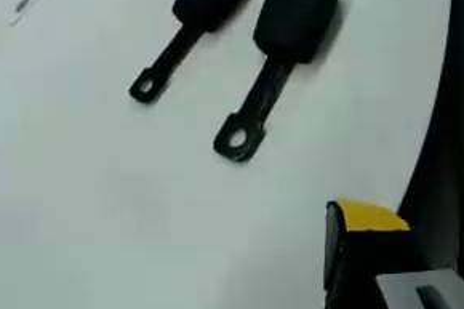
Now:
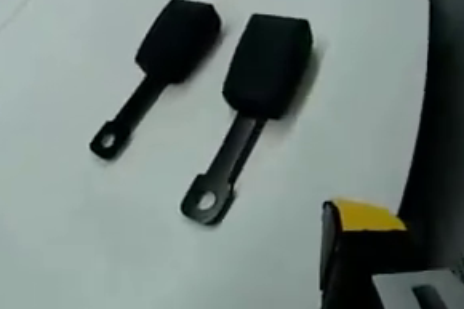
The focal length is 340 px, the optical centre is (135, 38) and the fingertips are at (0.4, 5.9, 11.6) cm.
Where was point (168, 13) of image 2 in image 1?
out of view
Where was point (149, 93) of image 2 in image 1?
[185, 42]
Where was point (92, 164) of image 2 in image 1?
[131, 107]
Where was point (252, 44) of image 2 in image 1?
out of view
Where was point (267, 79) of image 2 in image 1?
[295, 26]
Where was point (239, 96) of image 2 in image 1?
[269, 42]
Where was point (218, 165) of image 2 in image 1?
[249, 105]
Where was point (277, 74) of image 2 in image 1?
[305, 21]
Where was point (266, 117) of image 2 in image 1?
[295, 61]
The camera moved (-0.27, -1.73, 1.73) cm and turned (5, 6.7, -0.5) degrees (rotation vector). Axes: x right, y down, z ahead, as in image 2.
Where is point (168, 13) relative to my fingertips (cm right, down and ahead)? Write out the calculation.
Match in image 1: out of view, so can't triangulate
Depth by eye: about 30.7 cm
Right of the camera = (x - centre x) * depth / focal length = (168 - 135) * 30.7 / 340 = 3.0 cm
Down from the camera = (y - centre y) * depth / focal length = (13 - 38) * 30.7 / 340 = -2.3 cm
From the fingertips = (right, down, depth) - fingertips = (3.0, -2.3, 30.7) - (0.4, 5.9, 11.6) = (2.6, -8.2, 19.1) cm
Between the fingers? no
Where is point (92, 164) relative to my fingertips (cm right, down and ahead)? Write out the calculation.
Match in image 1: (131, 107)
Lens distortion: too large to triangulate
Depth by eye: about 26.6 cm
Right of the camera: about -3.6 cm
Down from the camera: about 10.3 cm
From the fingertips = (right, down, depth) - fingertips = (-3.6, 10.3, 26.6) - (0.4, 5.9, 11.6) = (-4.0, 4.4, 15.0) cm
Between the fingers? no
